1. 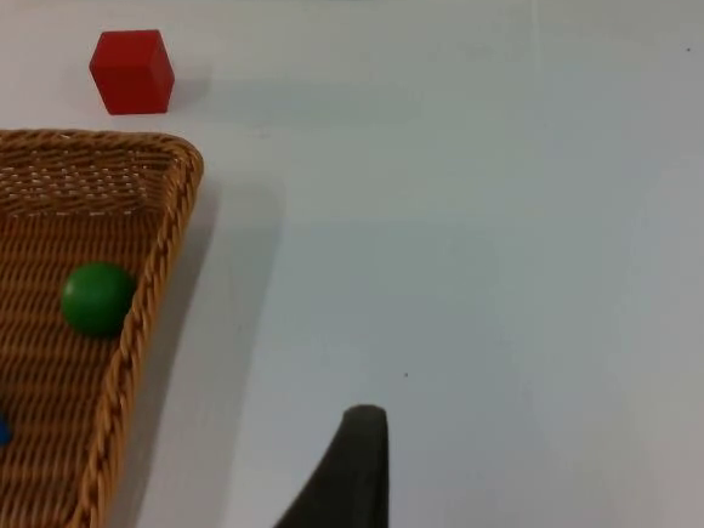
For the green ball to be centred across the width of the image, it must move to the right.
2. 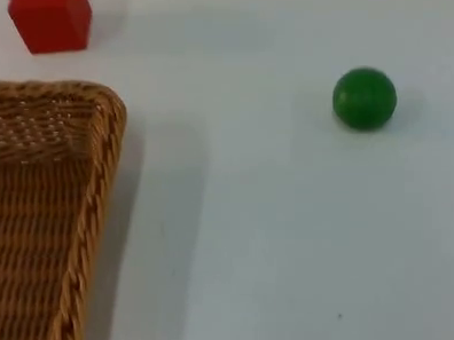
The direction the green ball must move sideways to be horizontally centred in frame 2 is left.
